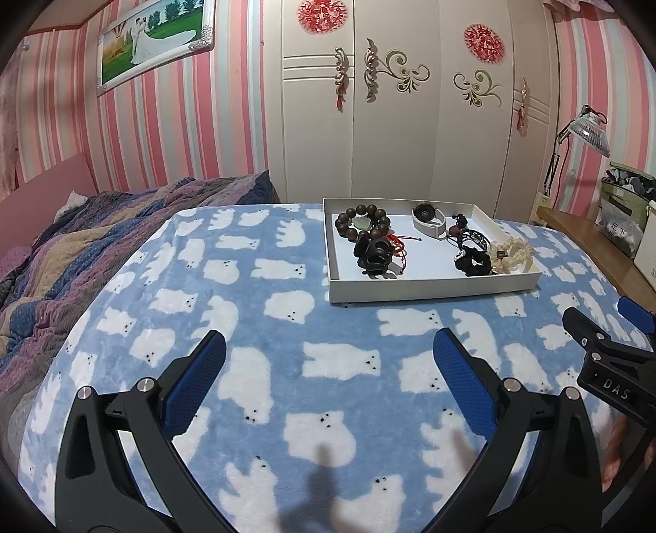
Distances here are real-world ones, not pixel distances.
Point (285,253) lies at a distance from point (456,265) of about 25.5 cm.
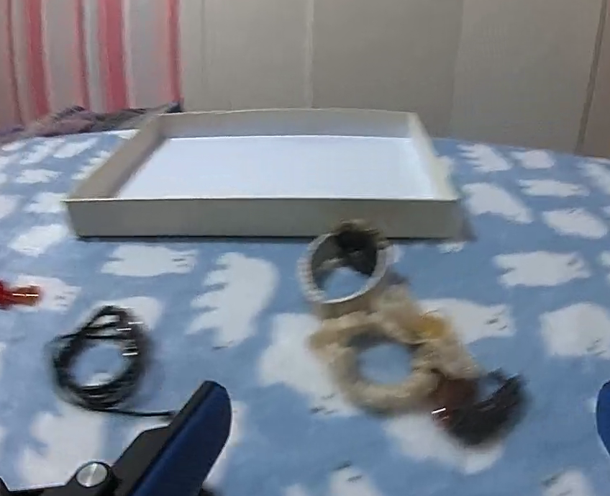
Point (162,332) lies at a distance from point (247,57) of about 108.0 cm.
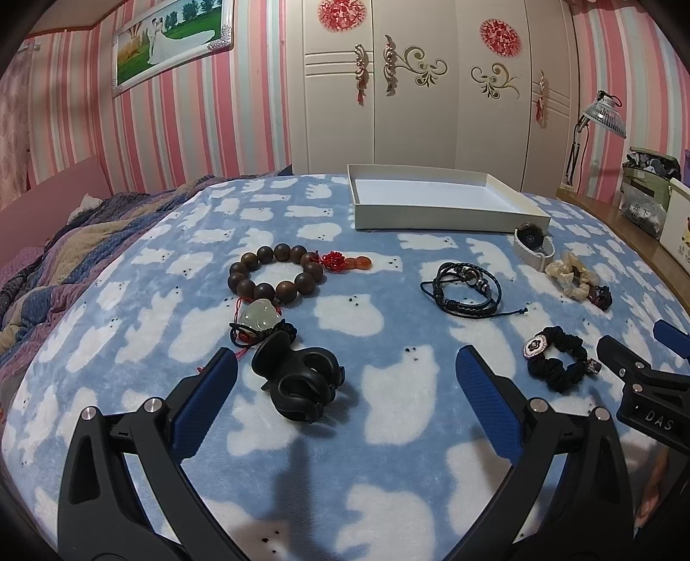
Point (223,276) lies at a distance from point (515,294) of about 30.7 cm.
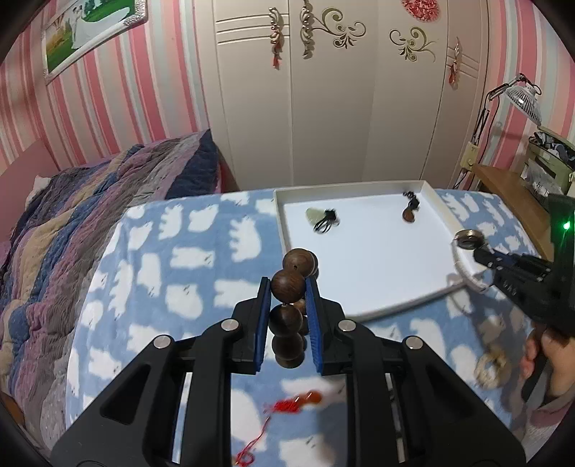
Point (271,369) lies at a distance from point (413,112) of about 122.8 cm.
